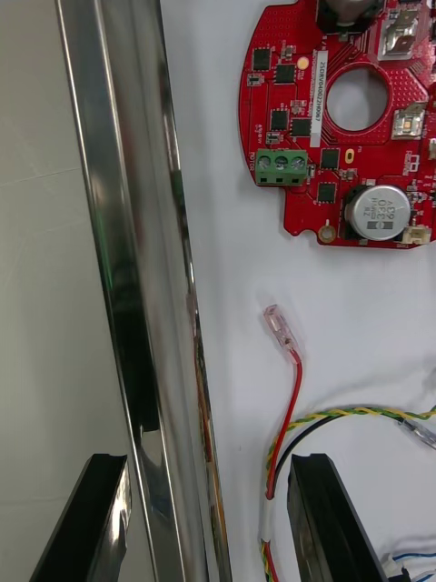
the surface at 225,436-the surface at 335,149 closer to camera:
The surface at 335,149.
the surface at 408,290 depth:
13.1 centimeters.
the surface at 247,215 distance from viewpoint:
12.5 centimeters.
depth reading for the surface at 282,571:
16.3 centimeters.
the surface at 159,440 z distance from camera:
11.2 centimeters.
3D distance between the surface at 159,440 and the surface at 408,290:
10.2 centimeters.
